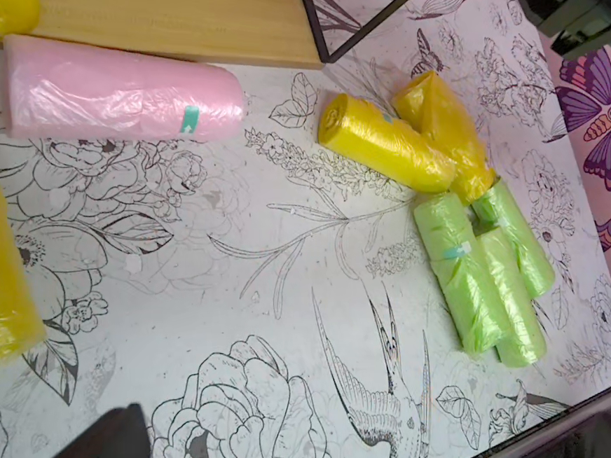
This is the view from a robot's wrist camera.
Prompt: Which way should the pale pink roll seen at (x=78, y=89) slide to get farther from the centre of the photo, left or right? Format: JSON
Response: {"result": "left"}

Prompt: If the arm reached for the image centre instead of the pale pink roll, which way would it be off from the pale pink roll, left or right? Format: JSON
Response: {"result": "right"}

